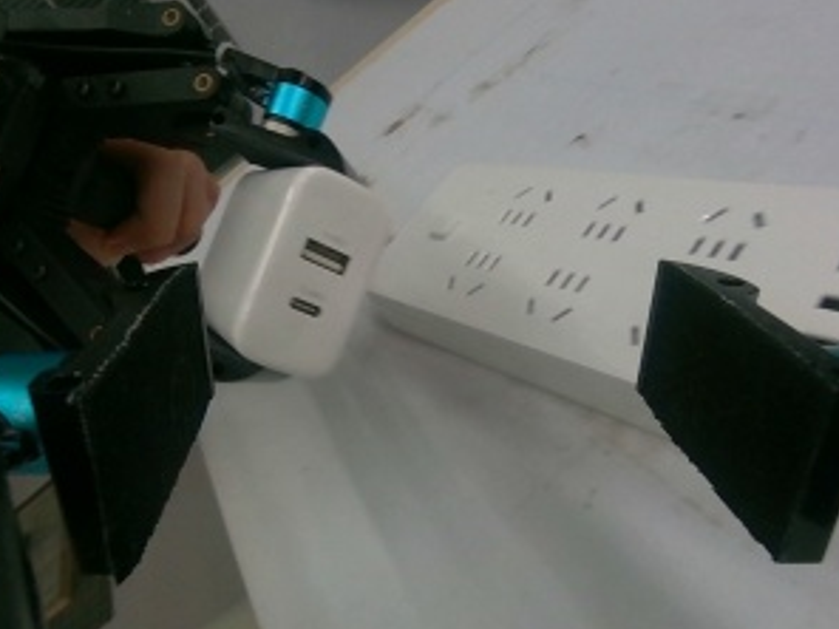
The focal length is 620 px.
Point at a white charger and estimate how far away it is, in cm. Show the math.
Pixel: (307, 228)
Edge pixels: (251, 358), (328, 172)
Span in pixels = √((328 − 251)² + (358 − 172)²) = 201 px
Actual span ≈ 4.6 cm
Distance from the camera = focal length × actual span / span in pixels = 620 × 4.6 / 201 = 14.2 cm
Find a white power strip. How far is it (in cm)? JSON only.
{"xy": [517, 270], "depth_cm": 24.2}
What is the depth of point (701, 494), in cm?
18.3
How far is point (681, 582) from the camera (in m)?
0.171
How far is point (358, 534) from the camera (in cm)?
23.9
